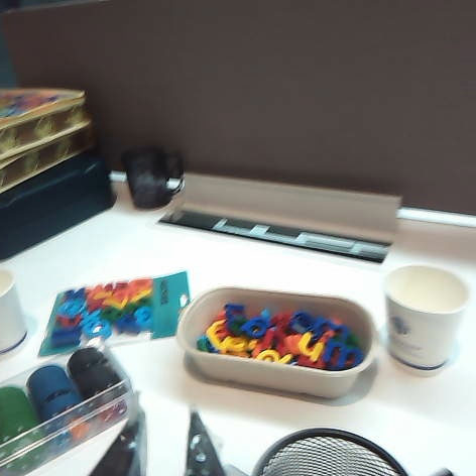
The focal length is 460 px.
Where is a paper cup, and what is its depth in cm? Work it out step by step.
Location: (427, 298)
Endpoints: (403, 363), (433, 267)
Span in the image = √((433 − 403)² + (363 − 267)²) = 101 px
Real span ≈ 9.4 cm
Depth = focal length × real span ÷ span in the image = 460 × 9.4 ÷ 101 = 42.8 cm
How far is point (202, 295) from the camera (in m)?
0.500
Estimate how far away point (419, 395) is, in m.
0.413
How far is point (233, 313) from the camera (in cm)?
49.6
